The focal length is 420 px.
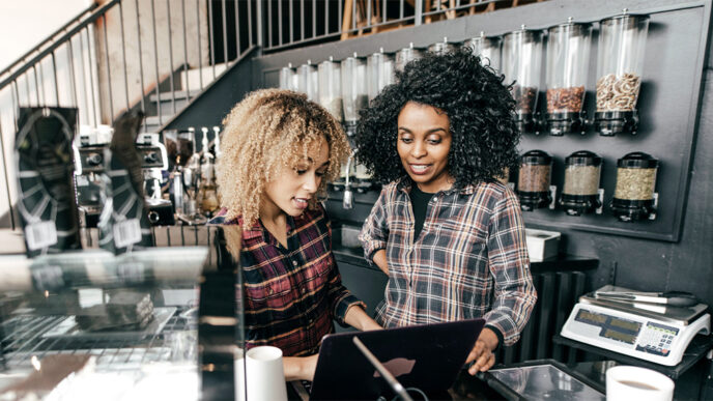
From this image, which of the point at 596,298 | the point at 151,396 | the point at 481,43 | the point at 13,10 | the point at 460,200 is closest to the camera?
the point at 151,396

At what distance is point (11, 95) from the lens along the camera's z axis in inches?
164

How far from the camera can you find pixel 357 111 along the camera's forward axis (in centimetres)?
250

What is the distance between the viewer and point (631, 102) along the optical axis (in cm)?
163

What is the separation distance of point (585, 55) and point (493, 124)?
0.74 meters

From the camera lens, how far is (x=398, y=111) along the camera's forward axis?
1.46 metres

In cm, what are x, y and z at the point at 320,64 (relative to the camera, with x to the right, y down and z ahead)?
(-24, -89, 279)

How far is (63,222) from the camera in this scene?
1.83 ft

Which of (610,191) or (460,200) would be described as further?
(610,191)

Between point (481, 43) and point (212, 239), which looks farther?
point (481, 43)

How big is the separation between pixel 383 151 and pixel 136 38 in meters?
4.55

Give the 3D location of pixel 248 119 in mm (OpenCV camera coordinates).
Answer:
(-288, -215, 1126)

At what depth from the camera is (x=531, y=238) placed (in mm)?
1850

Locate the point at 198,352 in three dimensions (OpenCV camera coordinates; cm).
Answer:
(-22, 21, 58)

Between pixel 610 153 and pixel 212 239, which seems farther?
pixel 610 153

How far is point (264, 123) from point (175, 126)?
292 centimetres

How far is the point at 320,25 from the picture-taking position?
20.6 ft

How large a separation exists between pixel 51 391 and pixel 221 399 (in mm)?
306

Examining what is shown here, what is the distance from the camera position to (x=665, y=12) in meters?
1.62

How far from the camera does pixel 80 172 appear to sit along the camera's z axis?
0.74 metres

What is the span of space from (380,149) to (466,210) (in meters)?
0.44

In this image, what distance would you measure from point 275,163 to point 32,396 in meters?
0.67

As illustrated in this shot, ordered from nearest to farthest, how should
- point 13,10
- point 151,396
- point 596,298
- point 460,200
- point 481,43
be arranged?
point 151,396
point 460,200
point 596,298
point 481,43
point 13,10
